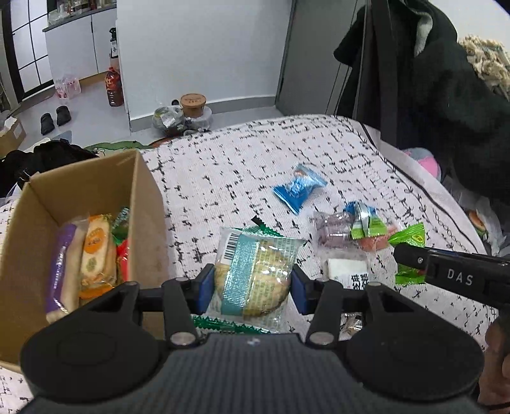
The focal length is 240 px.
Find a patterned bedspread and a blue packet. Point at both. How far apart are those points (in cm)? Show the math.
Patterned bedspread: pixel (222, 166), depth ≈ 33.8 cm
Blue packet: pixel (298, 188), depth ≈ 29.2 cm
Offset in the image plane ≈ 10.6 cm
Depth offset = 33.8 - 29.2 = 4.6 cm
Total distance = √(offset in the image plane² + depth offset²) = √(10.6² + 4.6²) = 11.6 cm
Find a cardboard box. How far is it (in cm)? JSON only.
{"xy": [145, 203], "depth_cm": 19.6}
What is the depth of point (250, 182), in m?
0.322
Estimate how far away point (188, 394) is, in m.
0.039
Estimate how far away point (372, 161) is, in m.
0.365
